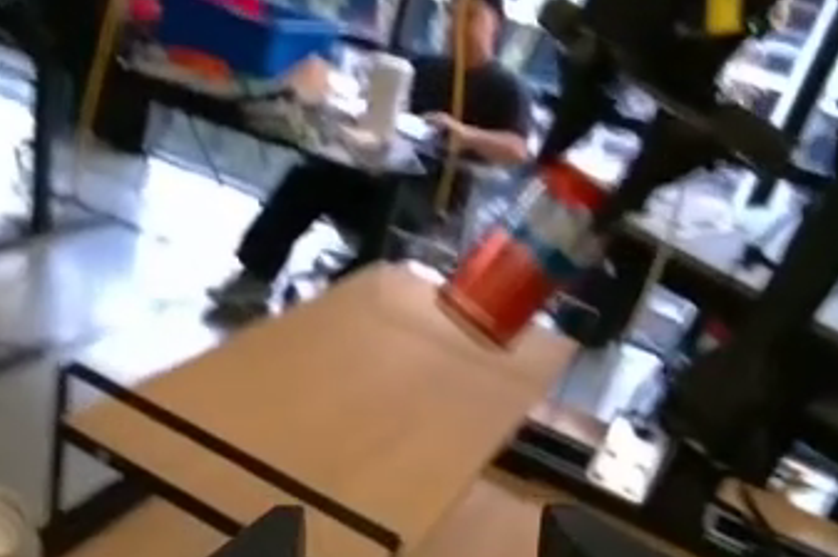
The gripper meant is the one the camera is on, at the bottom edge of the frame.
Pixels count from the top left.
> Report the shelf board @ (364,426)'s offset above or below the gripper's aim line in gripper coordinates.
5.1 inches down
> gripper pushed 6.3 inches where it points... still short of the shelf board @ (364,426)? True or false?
True
